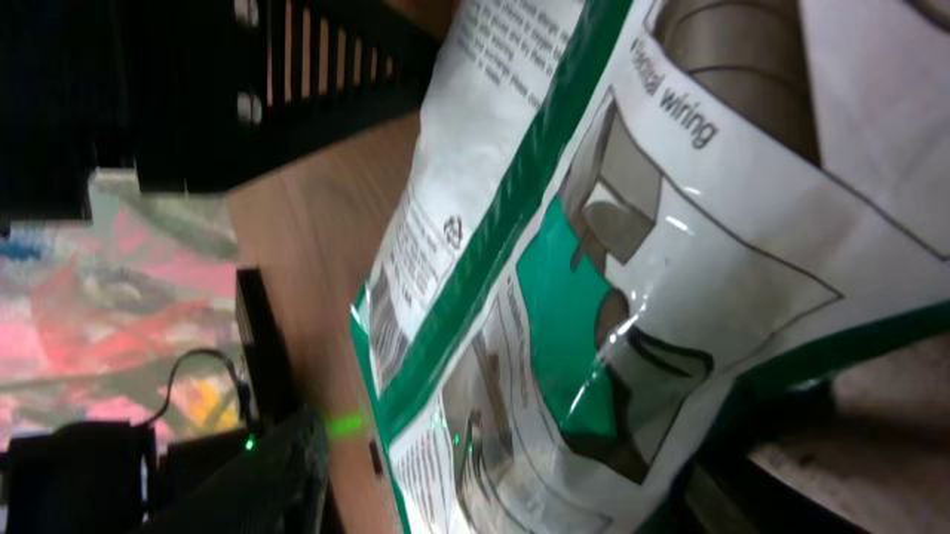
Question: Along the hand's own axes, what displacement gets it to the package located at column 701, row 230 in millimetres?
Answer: 28 mm to the right; 51 mm up; 17 mm back

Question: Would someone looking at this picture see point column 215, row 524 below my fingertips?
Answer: Yes

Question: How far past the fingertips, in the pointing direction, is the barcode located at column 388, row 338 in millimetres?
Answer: 71 mm

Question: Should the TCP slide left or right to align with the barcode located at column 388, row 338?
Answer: Left

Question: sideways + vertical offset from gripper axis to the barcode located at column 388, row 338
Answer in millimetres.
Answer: 29 mm to the left; 23 mm down

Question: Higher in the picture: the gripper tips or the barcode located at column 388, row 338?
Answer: The barcode located at column 388, row 338

